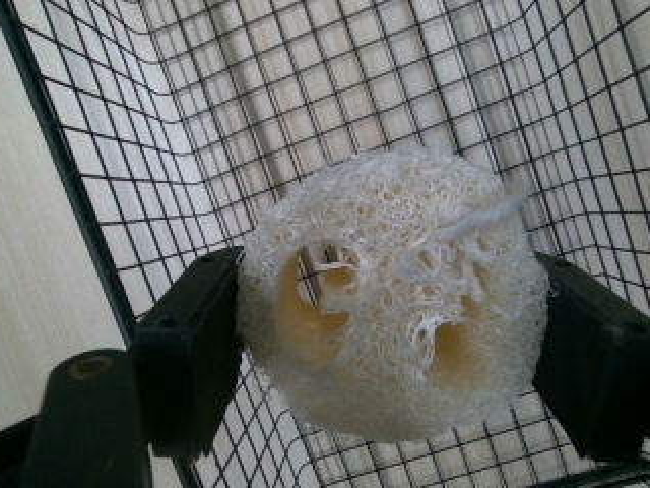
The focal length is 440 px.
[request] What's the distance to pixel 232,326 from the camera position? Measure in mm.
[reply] 83
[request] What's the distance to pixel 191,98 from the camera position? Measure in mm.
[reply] 186
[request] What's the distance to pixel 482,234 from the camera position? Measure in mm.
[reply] 68
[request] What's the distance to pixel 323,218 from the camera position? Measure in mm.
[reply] 69
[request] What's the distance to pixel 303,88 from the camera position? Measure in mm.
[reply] 180
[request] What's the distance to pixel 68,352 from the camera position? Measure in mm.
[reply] 203
